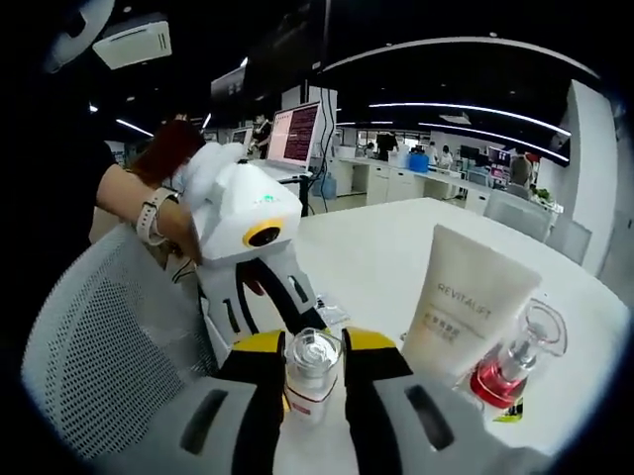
* **closest to lens, the spot at (315,57) or the spot at (142,270):** spot at (142,270)
* **the spot at (233,182) observed depth (centimeters):** 11.9
* **the spot at (197,336) observed depth (centimeters):** 22.5
* **the spot at (191,211) range from camera (centimeters):** 12.5
* **camera depth of the spot at (143,164) (centimeters):** 46.1
